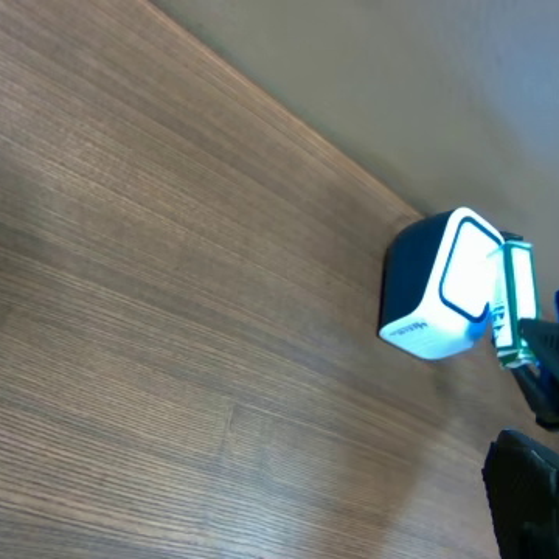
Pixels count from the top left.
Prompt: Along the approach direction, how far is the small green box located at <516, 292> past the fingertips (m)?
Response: 0.293 meters

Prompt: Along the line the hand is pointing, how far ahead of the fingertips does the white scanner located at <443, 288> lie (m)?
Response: 0.316 meters

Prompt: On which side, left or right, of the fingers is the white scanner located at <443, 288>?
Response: Right

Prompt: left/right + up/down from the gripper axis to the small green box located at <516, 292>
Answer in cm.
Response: Right by 22.7 centimeters and down by 11.7 centimeters

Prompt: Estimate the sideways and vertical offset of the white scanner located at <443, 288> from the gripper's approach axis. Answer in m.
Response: Right by 0.176 meters and down by 0.124 meters

